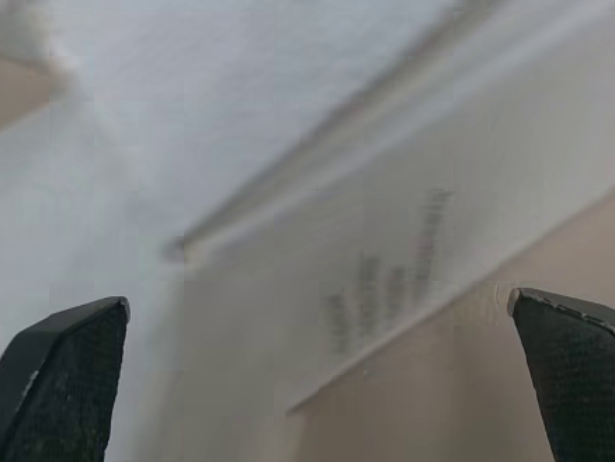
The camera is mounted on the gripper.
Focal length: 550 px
Find the depth of the spot at (x=421, y=370).
142 millimetres
Where along the depth axis is the spot at (x=309, y=459), counting from the camera?
134 millimetres
How far away does the spot at (x=323, y=354) sit from the point where this was shot?
144 millimetres
What depth would a depth sensor at the camera report for the spot at (x=371, y=363)?
143 millimetres
Please report the distance between the lens and the spot at (x=87, y=368).
78 millimetres
Depth check: which is nearer the camera, the spot at (x=539, y=370) or the spot at (x=445, y=295)?
The spot at (x=539, y=370)
what is distance between the spot at (x=539, y=370) and the spot at (x=309, y=459)
64 millimetres
what is distance between the spot at (x=445, y=295) and the spot at (x=421, y=370)
21 millimetres
